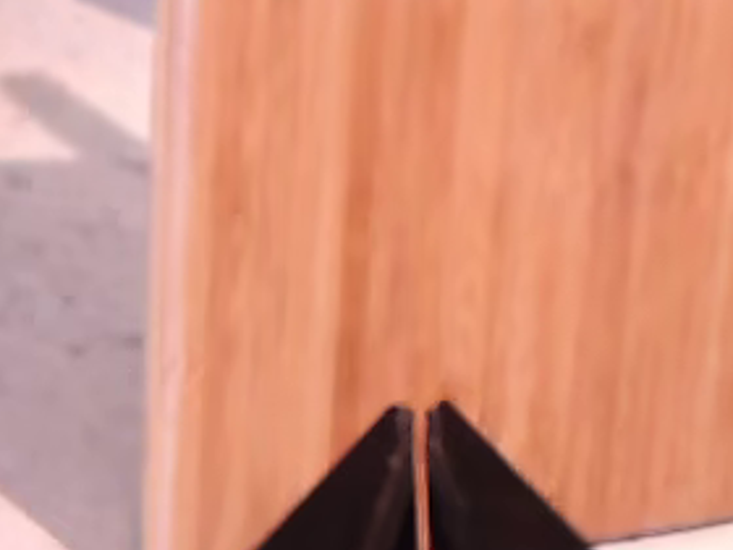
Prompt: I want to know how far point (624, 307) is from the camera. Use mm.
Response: 321 millimeters.

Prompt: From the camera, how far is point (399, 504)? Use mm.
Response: 110 millimeters.

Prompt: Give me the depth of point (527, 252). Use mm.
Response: 304 millimeters.

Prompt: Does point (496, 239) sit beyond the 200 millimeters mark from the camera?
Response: Yes.

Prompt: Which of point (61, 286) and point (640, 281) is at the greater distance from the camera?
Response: Point (61, 286).

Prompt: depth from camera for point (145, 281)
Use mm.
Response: 399 millimeters.

